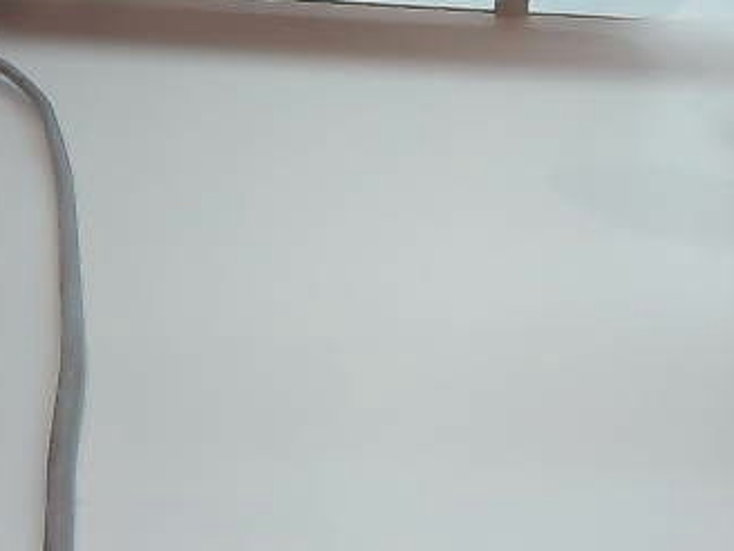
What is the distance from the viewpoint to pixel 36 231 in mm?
444

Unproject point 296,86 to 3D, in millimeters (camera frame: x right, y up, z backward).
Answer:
(-39, 106, -574)

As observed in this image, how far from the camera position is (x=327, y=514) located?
30.4cm

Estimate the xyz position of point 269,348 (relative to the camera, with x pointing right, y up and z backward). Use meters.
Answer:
(-0.035, -0.026, -0.373)

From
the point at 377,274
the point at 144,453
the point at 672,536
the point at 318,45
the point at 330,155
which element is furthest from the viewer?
the point at 318,45

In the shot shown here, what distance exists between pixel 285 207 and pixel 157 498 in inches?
6.99

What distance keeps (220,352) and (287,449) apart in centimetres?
5.8

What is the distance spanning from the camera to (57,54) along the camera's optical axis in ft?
2.009

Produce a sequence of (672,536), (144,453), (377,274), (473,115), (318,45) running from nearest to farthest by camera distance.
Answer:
1. (672,536)
2. (144,453)
3. (377,274)
4. (473,115)
5. (318,45)

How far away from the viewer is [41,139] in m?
0.518

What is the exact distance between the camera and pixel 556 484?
31.1 centimetres

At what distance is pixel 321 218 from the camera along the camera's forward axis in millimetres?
451

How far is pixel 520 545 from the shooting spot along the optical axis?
0.957ft

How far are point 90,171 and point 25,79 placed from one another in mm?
113

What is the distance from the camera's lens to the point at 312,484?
314 mm

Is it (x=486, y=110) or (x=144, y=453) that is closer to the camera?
(x=144, y=453)

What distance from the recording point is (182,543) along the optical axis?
0.975ft

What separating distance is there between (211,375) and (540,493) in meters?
0.123

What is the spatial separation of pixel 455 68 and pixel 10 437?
0.353 metres

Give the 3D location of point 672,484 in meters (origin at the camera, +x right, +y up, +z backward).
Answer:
(0.095, -0.065, -0.310)

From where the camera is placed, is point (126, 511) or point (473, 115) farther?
point (473, 115)

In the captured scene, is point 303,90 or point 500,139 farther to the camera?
point 303,90

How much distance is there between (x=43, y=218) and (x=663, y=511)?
0.951 feet
